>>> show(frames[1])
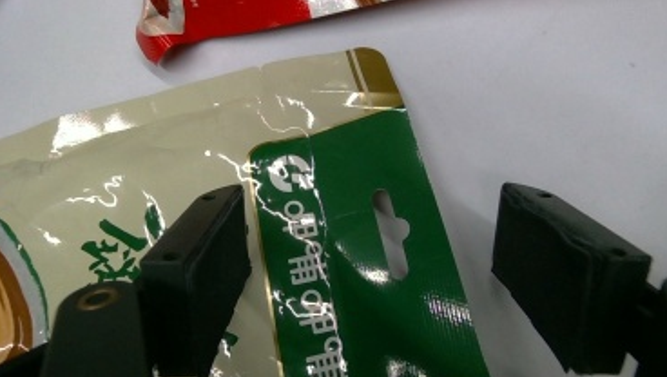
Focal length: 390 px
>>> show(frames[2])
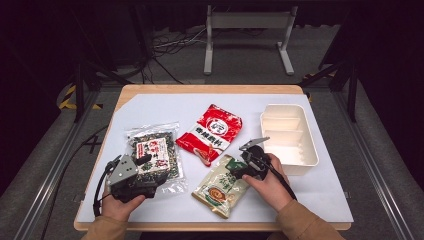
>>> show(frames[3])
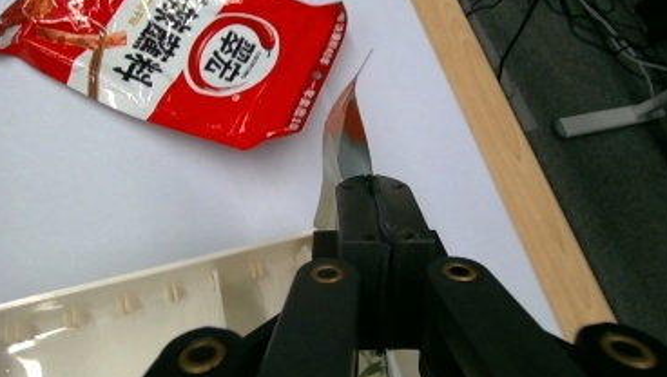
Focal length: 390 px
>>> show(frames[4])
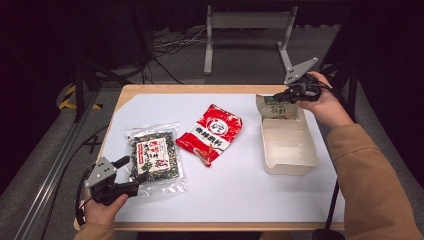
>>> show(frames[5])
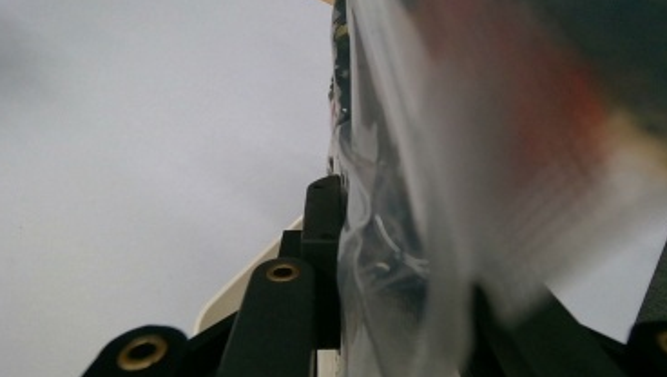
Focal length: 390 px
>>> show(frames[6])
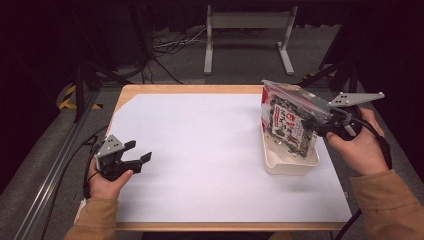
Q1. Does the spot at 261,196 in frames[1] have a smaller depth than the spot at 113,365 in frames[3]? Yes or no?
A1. Yes.

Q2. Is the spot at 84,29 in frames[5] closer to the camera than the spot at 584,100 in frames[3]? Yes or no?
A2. Yes.

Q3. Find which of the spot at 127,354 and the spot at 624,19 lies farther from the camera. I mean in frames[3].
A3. The spot at 624,19.

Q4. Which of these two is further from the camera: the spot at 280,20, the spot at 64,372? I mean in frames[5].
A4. The spot at 280,20.

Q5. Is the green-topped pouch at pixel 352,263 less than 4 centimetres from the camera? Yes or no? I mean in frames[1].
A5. No.

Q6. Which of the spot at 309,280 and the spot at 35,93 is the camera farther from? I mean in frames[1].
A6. The spot at 35,93.

